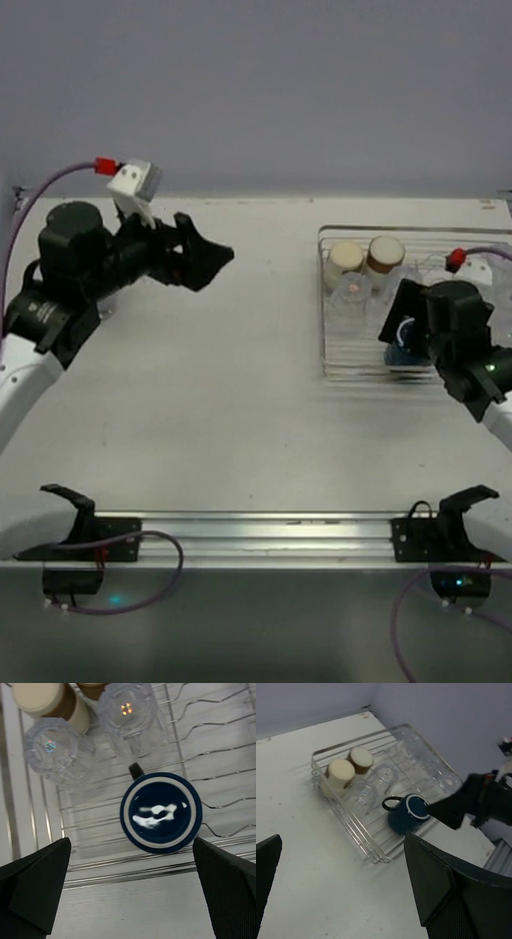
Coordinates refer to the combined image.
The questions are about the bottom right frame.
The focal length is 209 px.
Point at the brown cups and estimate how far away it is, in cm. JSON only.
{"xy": [339, 774], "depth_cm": 47.9}
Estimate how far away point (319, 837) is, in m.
0.508
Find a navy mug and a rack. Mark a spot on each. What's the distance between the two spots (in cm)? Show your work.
Navy mug: pixel (407, 814), depth: about 51.3 cm
Rack: pixel (356, 837), depth: about 54.3 cm
Gap in the image plane: about 14.1 cm
Depth gap = 54.3 - 51.3 = 3.0 cm
Distance = sqrt(gap in the image plane^2 + depth gap^2) = sqrt(14.1^2 + 3.0^2) = 14.4 cm
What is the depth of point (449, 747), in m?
0.747
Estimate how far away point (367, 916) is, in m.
0.460
